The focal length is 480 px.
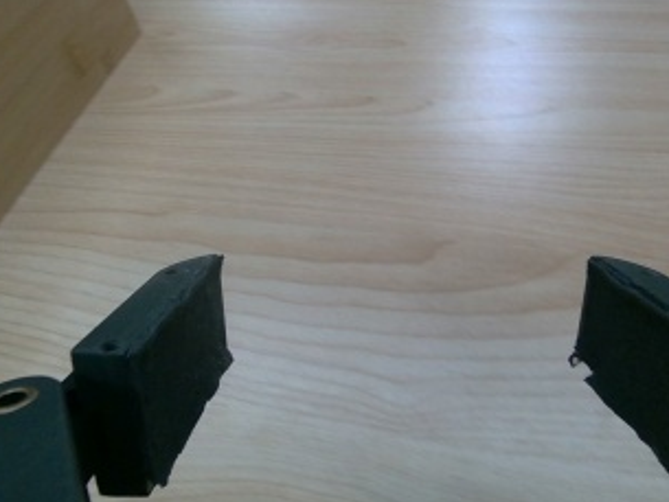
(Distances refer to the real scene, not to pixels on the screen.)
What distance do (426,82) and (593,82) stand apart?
0.306 ft

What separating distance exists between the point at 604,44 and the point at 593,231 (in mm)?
146

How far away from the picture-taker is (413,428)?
16.4cm

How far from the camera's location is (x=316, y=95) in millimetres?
282

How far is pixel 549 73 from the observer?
268 millimetres

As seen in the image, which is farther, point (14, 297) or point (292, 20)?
point (292, 20)

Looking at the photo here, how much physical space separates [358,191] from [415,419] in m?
0.11

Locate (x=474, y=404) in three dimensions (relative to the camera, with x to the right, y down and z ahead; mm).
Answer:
(50, 55, 166)

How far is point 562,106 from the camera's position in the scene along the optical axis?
0.25 meters

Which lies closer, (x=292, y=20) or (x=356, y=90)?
(x=356, y=90)

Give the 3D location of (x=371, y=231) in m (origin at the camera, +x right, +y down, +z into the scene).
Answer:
(0.017, -0.009, 0.218)

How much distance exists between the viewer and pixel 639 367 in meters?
0.07

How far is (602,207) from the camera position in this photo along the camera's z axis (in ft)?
0.68

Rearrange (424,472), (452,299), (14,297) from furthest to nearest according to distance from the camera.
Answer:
(14,297) → (452,299) → (424,472)

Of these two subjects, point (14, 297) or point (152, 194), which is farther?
point (152, 194)

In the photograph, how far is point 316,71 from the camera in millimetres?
296

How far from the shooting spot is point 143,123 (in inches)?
11.21

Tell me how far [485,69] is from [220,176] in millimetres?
166

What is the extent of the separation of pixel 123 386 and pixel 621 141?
0.25 meters

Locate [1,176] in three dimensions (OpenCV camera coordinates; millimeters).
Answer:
(-167, -37, 248)

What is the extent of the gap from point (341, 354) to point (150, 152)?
0.537 ft

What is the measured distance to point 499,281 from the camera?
0.19 meters

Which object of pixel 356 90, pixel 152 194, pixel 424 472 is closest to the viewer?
pixel 424 472
